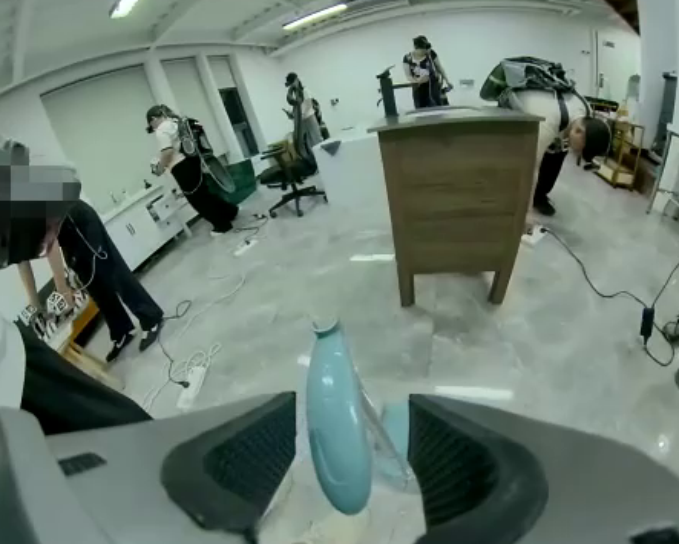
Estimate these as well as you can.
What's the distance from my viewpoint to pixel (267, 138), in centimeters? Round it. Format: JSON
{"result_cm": 410}
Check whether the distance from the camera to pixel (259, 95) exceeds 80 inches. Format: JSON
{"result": true}
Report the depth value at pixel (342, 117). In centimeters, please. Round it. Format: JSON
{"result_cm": 434}
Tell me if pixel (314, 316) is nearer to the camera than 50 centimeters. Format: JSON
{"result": false}
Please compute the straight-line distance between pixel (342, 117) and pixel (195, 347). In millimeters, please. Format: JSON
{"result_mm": 4904}
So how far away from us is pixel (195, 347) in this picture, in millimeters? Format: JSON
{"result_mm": 1182}
